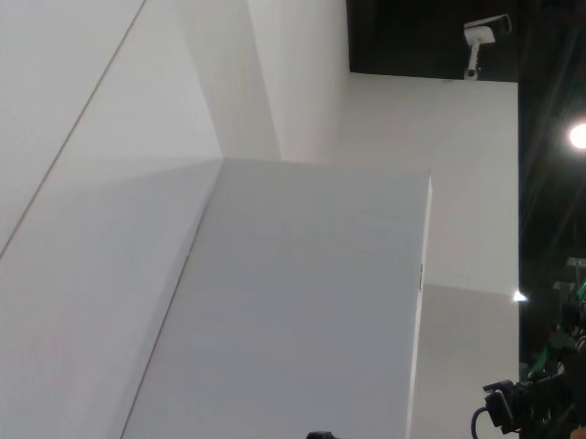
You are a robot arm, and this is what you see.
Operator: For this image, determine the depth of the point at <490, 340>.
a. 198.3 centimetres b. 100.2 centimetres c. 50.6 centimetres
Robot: a.
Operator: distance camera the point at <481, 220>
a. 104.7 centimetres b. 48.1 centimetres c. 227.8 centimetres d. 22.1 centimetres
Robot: c.
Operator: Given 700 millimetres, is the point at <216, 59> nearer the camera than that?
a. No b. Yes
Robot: a.
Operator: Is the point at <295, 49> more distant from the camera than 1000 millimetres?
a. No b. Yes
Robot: b.
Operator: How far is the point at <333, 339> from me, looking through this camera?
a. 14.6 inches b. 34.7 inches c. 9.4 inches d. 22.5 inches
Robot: b.
